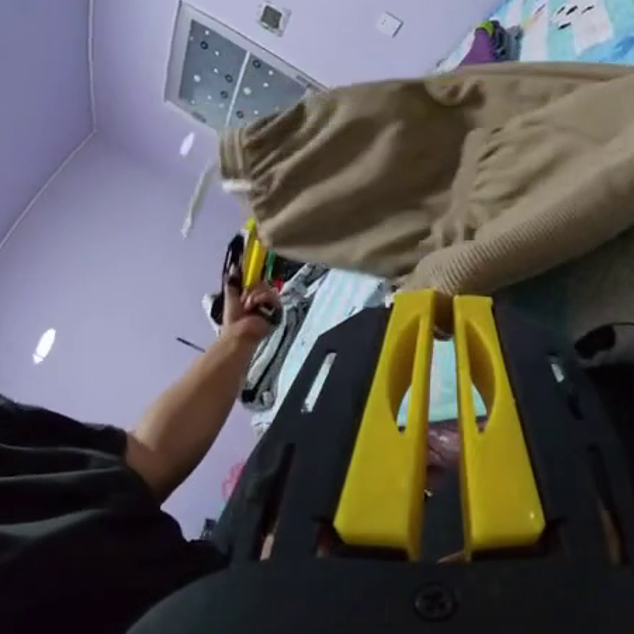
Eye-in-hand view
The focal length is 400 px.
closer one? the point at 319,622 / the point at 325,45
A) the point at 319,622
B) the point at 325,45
A
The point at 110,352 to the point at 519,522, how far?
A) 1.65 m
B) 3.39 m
B
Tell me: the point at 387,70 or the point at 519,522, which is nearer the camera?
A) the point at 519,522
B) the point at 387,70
A
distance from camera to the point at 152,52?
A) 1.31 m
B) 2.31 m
B
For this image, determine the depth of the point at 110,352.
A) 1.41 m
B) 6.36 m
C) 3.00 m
C
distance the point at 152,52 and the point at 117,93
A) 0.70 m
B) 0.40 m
A
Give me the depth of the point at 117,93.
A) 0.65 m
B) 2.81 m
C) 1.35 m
B
